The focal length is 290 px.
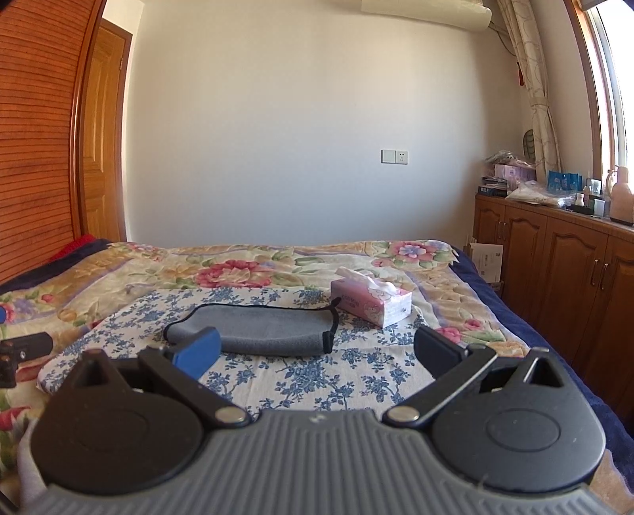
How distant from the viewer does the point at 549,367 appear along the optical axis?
6.6 cm

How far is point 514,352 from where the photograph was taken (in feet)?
1.50

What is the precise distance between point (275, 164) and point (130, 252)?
3.563 feet

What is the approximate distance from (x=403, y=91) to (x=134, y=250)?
5.784ft

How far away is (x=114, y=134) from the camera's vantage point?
160.6 cm

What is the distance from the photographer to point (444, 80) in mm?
1561

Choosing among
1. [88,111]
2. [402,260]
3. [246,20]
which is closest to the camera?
[402,260]

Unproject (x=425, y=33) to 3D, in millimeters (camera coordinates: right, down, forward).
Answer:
(734, -1547, 1462)

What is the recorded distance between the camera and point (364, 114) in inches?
65.76

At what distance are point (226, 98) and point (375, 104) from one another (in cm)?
97.0

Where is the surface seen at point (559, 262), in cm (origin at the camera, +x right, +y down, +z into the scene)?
(103.2, 1.1, 94.1)

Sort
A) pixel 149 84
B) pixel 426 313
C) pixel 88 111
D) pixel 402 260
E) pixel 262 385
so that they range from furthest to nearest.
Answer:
pixel 149 84 → pixel 88 111 → pixel 402 260 → pixel 426 313 → pixel 262 385

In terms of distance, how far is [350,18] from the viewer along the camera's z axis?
1460 millimetres

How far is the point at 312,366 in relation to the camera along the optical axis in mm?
426

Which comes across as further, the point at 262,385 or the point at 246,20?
the point at 246,20

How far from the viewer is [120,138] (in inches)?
65.86

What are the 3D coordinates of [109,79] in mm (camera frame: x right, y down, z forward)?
(-1501, -1289, 1396)

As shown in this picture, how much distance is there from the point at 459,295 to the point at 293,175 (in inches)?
53.48

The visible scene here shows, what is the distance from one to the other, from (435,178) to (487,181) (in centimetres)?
36.1

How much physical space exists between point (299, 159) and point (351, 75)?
65.9cm

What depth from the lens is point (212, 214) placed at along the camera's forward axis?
74.28 inches

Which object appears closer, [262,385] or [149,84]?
[262,385]
